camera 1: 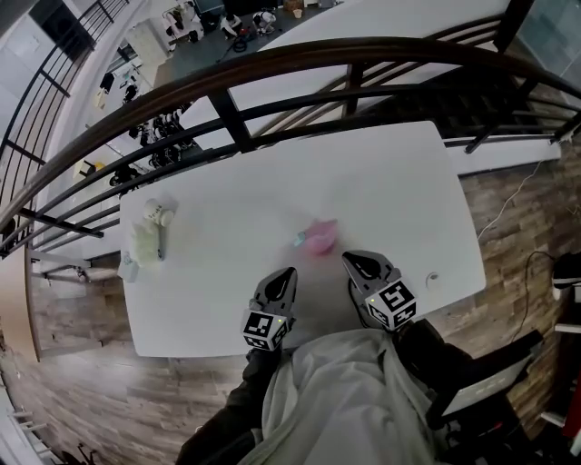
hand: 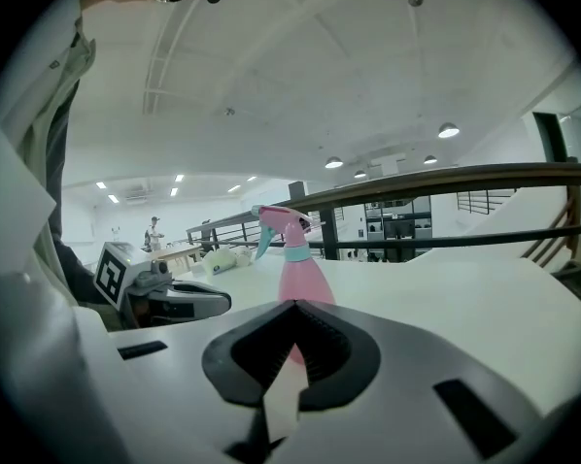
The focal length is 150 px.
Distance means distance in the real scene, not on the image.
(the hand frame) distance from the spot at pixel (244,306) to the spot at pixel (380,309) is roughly 29.3 centimetres
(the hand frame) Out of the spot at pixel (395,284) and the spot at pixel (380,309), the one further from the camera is the spot at pixel (395,284).
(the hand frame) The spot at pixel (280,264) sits 60.4 centimetres from the camera.
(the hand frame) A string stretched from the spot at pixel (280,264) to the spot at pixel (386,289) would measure 41.4 centimetres.
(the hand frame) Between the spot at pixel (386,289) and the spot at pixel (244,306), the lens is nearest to the spot at pixel (386,289).
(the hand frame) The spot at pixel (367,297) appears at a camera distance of 26.9 centimetres.
